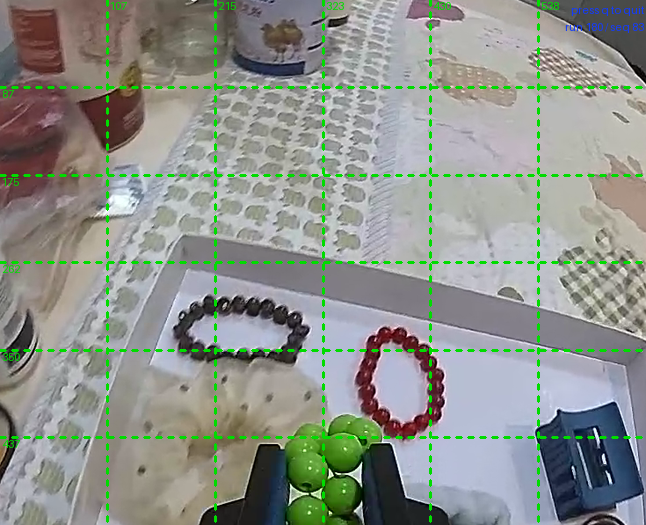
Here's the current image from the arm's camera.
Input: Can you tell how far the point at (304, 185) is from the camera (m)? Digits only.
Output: 0.431
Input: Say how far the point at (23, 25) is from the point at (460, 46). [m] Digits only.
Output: 0.535
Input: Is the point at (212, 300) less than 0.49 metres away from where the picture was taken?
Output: Yes.
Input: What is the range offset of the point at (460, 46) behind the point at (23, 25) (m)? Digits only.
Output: 0.337
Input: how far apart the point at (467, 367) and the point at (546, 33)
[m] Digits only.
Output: 0.698
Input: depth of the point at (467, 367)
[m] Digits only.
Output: 0.335
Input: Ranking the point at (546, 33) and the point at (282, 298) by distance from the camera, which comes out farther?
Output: point at (546, 33)
